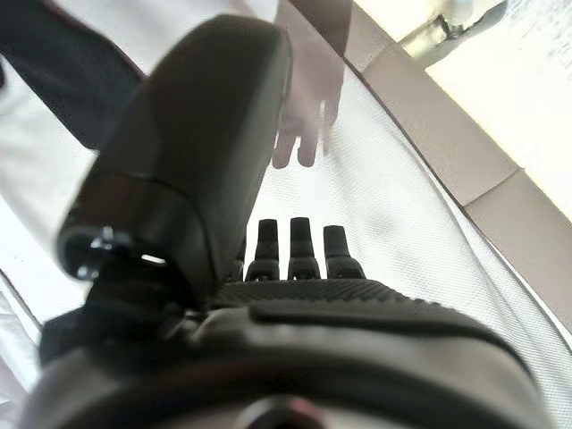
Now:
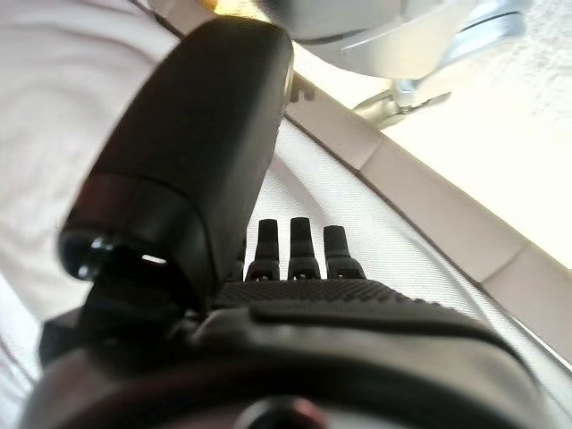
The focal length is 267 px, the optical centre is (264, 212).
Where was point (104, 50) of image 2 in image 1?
out of view
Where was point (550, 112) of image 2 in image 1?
[559, 50]
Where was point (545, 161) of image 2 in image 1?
[544, 103]
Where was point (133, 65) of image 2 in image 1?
out of view
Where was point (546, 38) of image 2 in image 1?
out of view
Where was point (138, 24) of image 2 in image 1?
out of view
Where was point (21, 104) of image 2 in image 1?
out of view
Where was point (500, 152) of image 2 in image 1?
[501, 89]
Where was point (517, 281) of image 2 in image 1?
[490, 213]
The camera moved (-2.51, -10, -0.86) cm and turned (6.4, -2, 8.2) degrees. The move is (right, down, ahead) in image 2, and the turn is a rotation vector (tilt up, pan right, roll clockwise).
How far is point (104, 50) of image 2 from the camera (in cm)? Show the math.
Same point in image 1: out of view, so can't triangulate
Depth by eye ≈ 39.7 cm
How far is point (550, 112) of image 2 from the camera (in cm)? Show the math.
Same point in image 1: (559, 50)
Lens distortion: too large to triangulate
Depth by eye ≈ 39.7 cm
